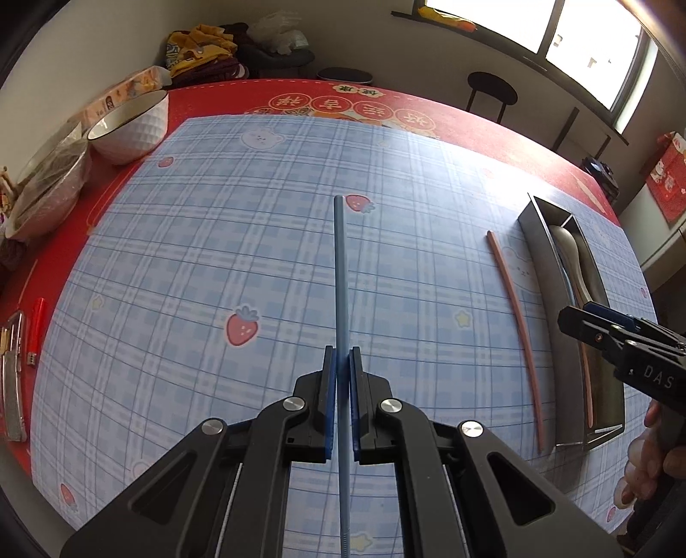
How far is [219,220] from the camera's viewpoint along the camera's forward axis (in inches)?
8.86

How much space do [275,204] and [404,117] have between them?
0.30 meters

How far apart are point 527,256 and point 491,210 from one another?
0.07 meters

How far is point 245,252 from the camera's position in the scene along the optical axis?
21.0 centimetres

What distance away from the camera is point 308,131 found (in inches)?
12.35

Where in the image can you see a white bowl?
[127,129]

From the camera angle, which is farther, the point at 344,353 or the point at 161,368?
the point at 161,368

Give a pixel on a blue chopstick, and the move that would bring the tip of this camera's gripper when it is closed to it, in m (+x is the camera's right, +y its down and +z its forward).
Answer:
[340, 274], offset (0.000, -0.041, 0.012)

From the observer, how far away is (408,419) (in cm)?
6.7

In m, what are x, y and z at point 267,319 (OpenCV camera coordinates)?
(-0.053, 0.025, 0.185)

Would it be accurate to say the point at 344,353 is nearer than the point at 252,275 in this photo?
Yes

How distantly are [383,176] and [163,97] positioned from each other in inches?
13.41

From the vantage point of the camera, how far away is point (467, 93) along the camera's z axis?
882 mm

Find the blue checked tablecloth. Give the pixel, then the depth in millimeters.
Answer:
[213, 240], 214 millimeters

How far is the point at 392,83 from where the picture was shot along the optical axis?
925 mm

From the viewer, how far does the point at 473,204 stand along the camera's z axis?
0.27 meters

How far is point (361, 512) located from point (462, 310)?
0.17 metres

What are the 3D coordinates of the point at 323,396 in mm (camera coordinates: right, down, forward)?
(-6, 35, 79)

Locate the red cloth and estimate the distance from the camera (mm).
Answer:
[472, 129], 390 mm

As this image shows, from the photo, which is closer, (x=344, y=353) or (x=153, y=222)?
(x=344, y=353)

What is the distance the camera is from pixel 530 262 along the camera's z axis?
23.9 cm
